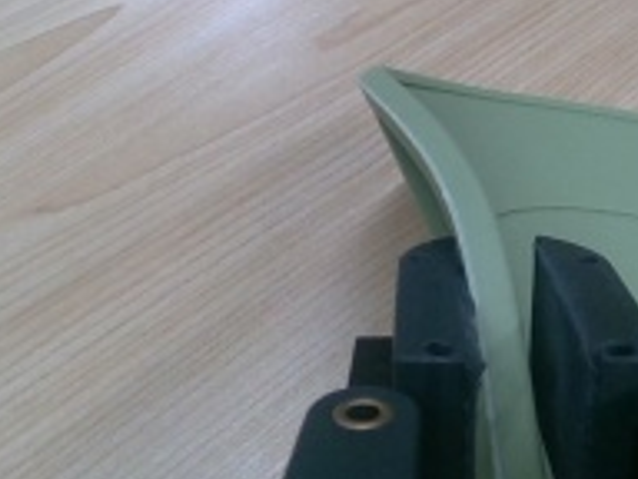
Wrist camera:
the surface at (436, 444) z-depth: 77 mm.
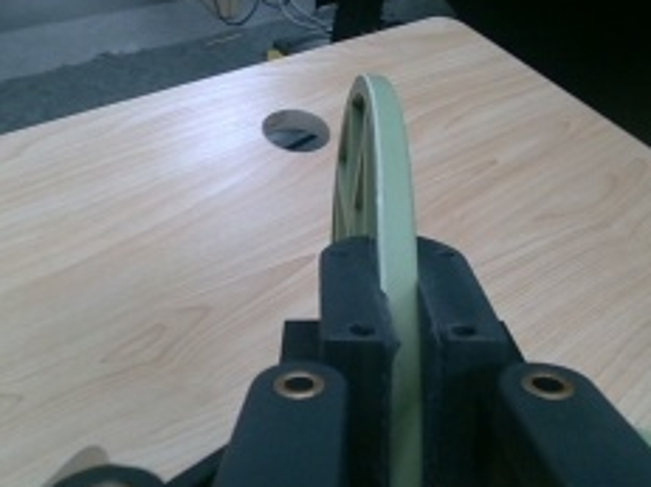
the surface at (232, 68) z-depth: 1523 mm.
